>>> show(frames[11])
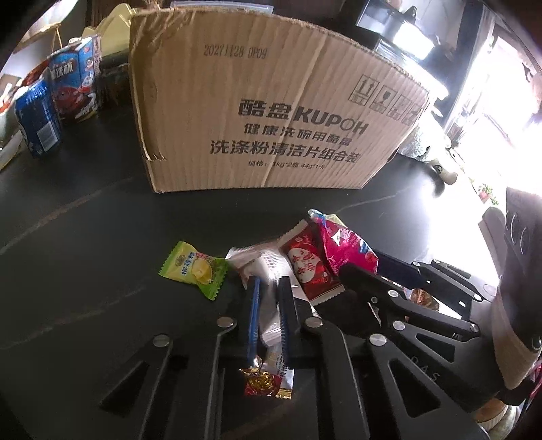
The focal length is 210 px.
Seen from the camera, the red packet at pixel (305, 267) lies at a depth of 148 mm.
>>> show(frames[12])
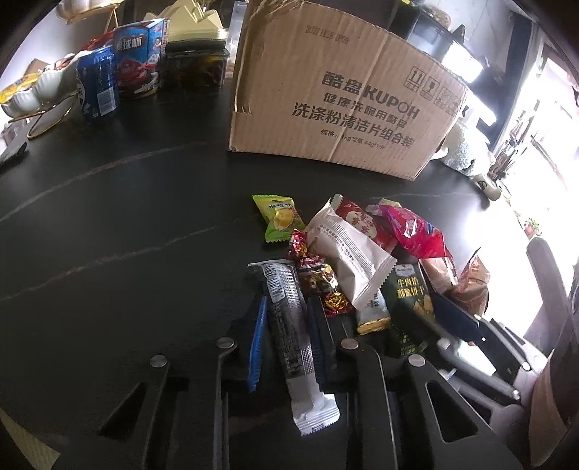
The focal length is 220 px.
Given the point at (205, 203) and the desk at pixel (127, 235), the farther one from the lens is the point at (205, 203).
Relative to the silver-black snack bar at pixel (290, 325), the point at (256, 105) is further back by 41 mm.
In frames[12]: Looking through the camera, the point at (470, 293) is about 137 mm away.
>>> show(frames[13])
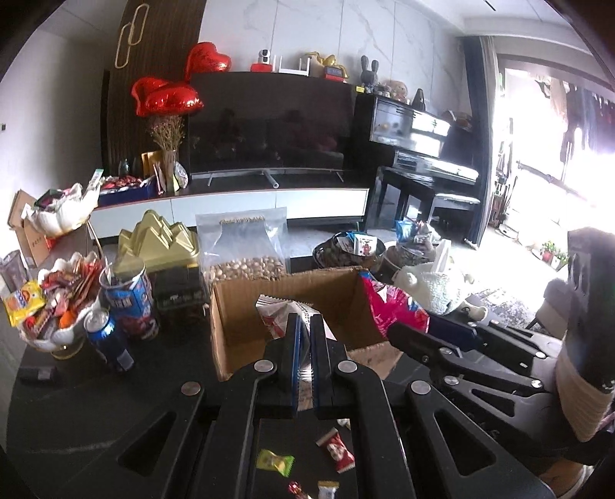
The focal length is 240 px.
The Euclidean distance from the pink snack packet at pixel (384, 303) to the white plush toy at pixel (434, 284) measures 374 mm.
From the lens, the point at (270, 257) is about 565 mm away.
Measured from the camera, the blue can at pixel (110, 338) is 258 mm away.
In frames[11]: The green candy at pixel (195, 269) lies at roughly 134 mm from the camera.
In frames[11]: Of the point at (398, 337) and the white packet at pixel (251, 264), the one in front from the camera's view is the point at (398, 337).
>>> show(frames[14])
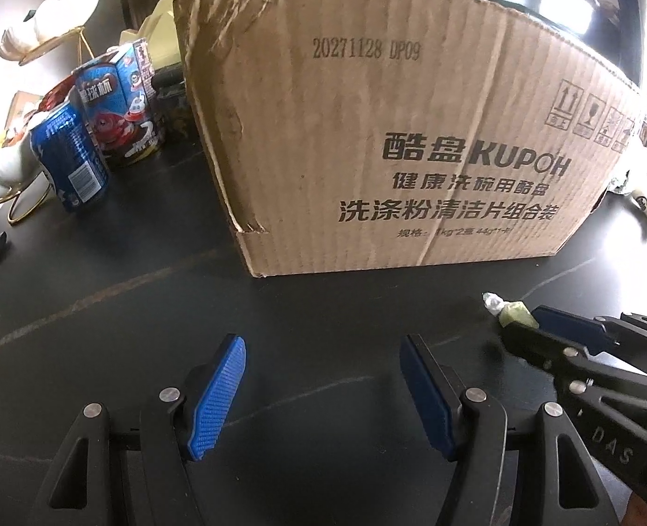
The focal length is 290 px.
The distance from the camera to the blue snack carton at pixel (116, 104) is 206 mm.
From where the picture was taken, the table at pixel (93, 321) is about 148 mm away.
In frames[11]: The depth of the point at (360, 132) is 145 mm.
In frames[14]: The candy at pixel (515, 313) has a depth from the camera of 140 mm.
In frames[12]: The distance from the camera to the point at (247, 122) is 165 mm.
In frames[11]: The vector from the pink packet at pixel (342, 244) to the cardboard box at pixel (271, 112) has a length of 102 mm.
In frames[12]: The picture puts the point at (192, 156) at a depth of 182 mm.
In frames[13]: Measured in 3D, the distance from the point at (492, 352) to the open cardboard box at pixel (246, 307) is 313 mm.
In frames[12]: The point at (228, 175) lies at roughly 178 mm from the camera.
